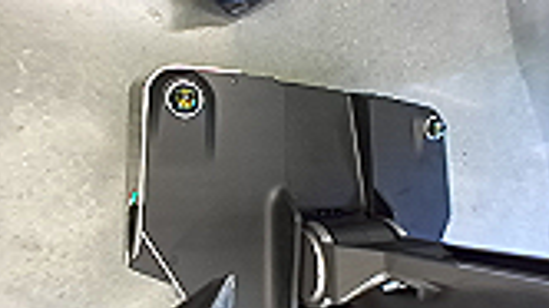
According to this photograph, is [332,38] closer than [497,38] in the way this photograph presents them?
Yes

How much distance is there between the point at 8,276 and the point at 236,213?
0.53 meters

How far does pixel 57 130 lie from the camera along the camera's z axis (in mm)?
636

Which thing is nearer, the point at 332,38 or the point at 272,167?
the point at 272,167

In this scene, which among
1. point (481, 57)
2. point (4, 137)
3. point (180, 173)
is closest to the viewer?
point (180, 173)

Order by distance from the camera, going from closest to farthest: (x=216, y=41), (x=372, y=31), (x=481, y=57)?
(x=216, y=41)
(x=372, y=31)
(x=481, y=57)

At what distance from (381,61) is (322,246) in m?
0.80

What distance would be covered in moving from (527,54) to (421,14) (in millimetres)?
735

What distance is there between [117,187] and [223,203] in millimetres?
355

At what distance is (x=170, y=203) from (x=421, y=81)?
1.02 meters

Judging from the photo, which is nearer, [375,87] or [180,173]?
[180,173]

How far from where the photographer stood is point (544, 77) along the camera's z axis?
4.927ft

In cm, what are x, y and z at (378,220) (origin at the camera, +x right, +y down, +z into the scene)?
(18.2, 11.6, 52.3)

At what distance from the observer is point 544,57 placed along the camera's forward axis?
1495 millimetres

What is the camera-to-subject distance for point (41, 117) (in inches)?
24.58

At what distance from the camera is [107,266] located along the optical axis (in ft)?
2.23

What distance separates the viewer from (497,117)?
4.376ft

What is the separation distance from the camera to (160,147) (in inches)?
17.21

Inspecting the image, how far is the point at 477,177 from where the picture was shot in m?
1.28

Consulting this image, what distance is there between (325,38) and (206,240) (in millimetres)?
719

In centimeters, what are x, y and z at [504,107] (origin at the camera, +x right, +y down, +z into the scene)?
(103.6, -20.9, 135.2)

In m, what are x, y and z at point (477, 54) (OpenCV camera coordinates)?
(0.852, -0.417, 1.259)

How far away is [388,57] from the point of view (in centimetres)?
103.5
